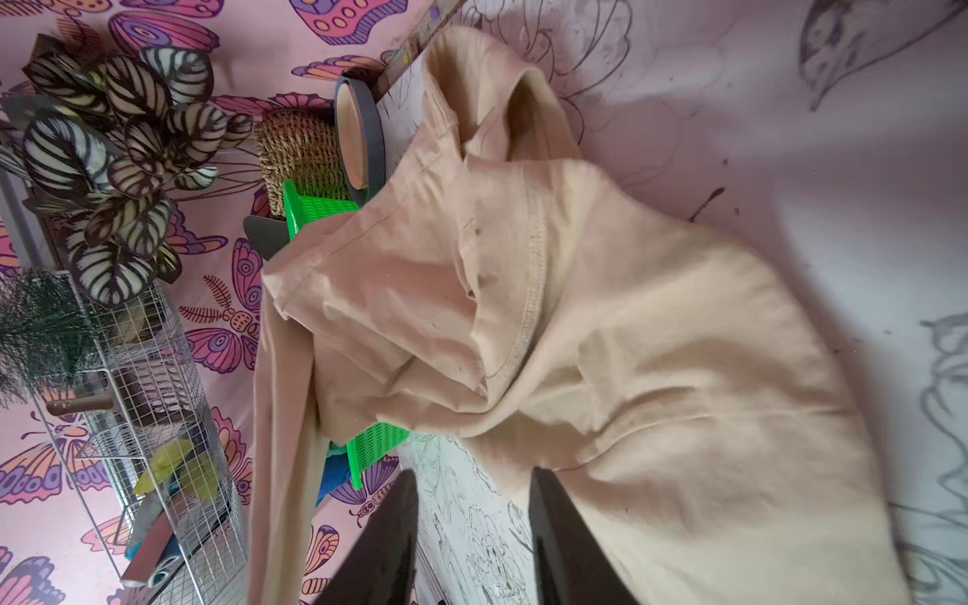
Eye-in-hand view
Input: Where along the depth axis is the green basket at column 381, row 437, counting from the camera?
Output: 46.2 centimetres
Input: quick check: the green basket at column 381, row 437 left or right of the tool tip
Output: left
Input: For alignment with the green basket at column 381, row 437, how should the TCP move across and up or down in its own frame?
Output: left by 13.1 centimetres and down by 27.8 centimetres
